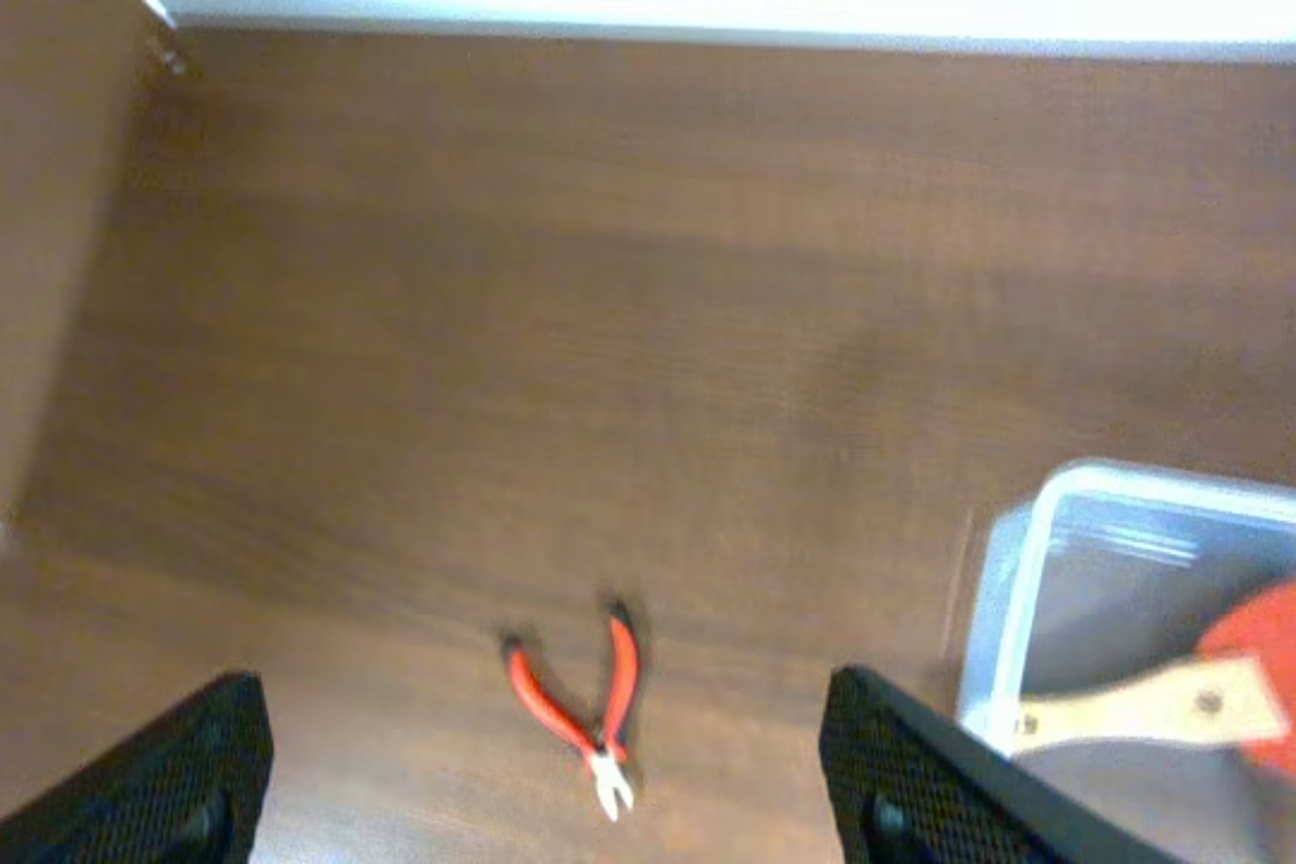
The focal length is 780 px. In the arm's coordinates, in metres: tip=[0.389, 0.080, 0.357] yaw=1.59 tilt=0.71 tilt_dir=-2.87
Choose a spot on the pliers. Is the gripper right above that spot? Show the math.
Pliers: pixel (601, 747)
Going straight down, the gripper lands at: (680, 634)
Error right in the image: about -0.046 m
Error up in the image: about -0.063 m
Image right, in the arm's axes = (cos(yaw), sin(yaw)) = (cos(1.59), sin(1.59)) = (-0.019, 1.000)
Image up, in the arm's axes = (-sin(yaw), cos(yaw)) = (-1.000, -0.019)
Move = error right * image right + error up * image up = -0.046 * (-0.019, 1.000) + (-0.063) * (-1.000, -0.019) = (0.064, -0.045) m
New position = tip + move = (0.389, 0.080) + (0.064, -0.045) = (0.453, 0.035) m
Distance to move = sqrt(0.064^2 + (-0.045)^2) = 0.078 m
Lined up (within 0.02 m)? 0.078 >= 0.02, so no
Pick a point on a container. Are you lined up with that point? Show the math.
Container: pixel (1138, 548)
Going straight down, the gripper lands at: (680, 634)
Error right in the image: about 0.240 m
Error up in the image: about 0.046 m
Image right, in the arm's axes = (cos(yaw), sin(yaw)) = (cos(1.59), sin(1.59)) = (-0.019, 1.000)
Image up, in the arm's axes = (-sin(yaw), cos(yaw)) = (-1.000, -0.019)
Move = error right * image right + error up * image up = 0.240 * (-0.019, 1.000) + 0.046 * (-1.000, -0.019) = (-0.051, 0.239) m
New position = tip + move = (0.389, 0.080) + (-0.051, 0.239) = (0.338, 0.319) m
Distance to move = sqrt((-0.051)^2 + 0.239^2) = 0.244 m
Lined up (within 0.02 m)? 0.244 >= 0.02, so no
